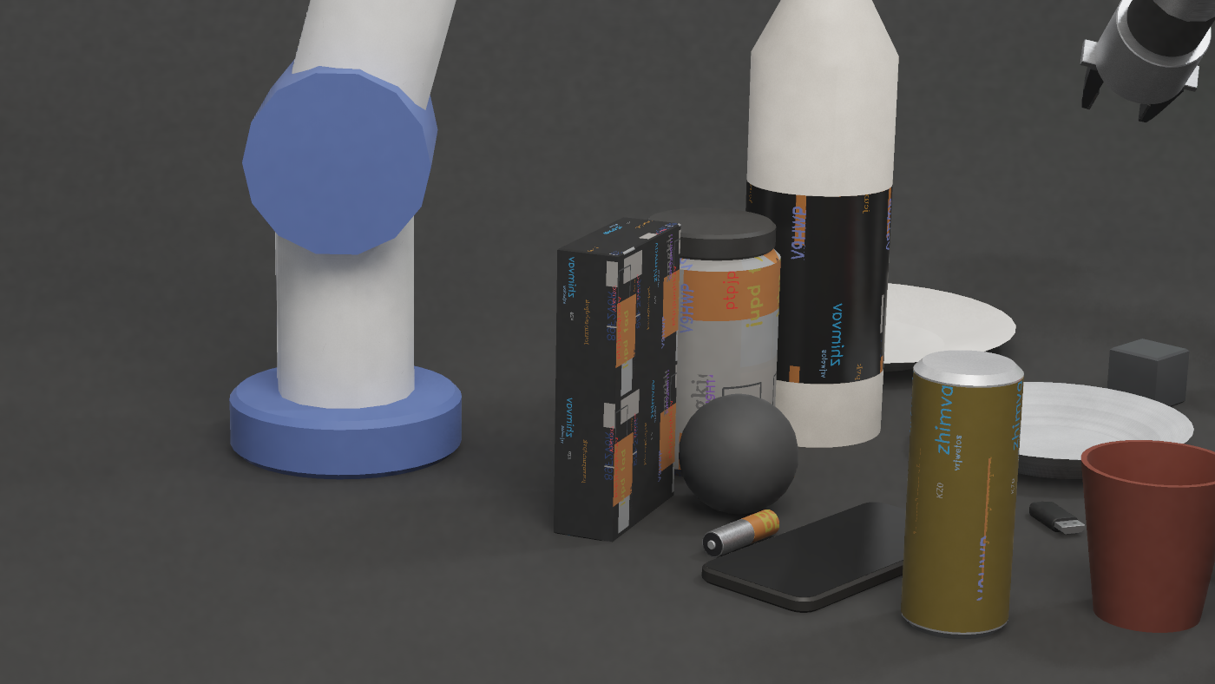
* **the cup seen at 1149,532 depth from viewpoint (cm):** 123
* **the ball seen at 738,454 depth from viewpoint (cm):** 137
* **the surface at 633,516 depth from viewpoint (cm):** 138
* **the surface at 418,244 depth from viewpoint (cm):** 203
* **the phone seen at 817,560 depth from viewpoint (cm):** 132
* **the box seen at 615,377 depth from viewpoint (cm):** 133
* **the surface at 923,510 z distance from camera (cm):** 122
* **range the phone seen at 817,560 to the cup seen at 1149,532 (cm):** 18
